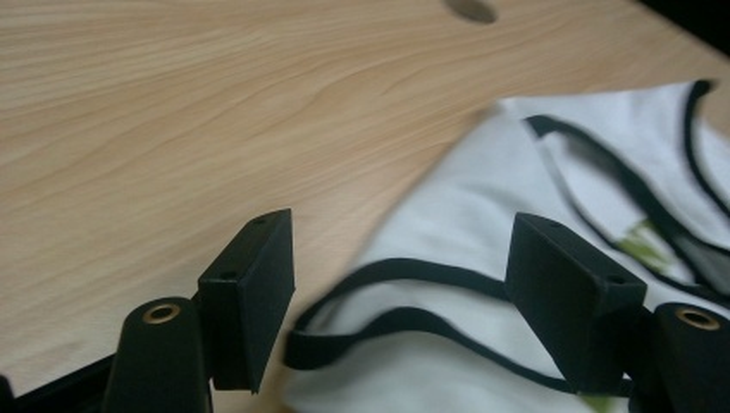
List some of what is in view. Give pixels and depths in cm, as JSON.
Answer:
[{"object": "shoulder strap", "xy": [408, 319], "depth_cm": 12.7}]

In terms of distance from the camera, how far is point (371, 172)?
6.94 inches

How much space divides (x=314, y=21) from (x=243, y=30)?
48 millimetres

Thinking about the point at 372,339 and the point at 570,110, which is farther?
the point at 570,110

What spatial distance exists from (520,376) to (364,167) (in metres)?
0.106

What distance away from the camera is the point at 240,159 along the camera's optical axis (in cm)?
16.3

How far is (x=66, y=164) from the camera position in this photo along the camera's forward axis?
0.142 m

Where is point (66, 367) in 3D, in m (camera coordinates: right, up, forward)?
(-0.085, -0.046, 0.106)

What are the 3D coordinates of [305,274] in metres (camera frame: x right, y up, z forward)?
(-0.022, -0.025, 0.139)

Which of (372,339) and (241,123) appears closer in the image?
(372,339)

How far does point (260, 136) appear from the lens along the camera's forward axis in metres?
0.173

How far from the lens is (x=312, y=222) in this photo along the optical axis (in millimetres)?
153

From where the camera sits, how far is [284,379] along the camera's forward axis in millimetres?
117

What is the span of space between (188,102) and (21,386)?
0.123 m

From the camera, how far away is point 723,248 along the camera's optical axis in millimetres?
186

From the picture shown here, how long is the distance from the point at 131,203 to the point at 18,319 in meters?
0.048

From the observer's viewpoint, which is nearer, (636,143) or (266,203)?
(266,203)

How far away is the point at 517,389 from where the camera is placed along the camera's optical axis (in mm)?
127
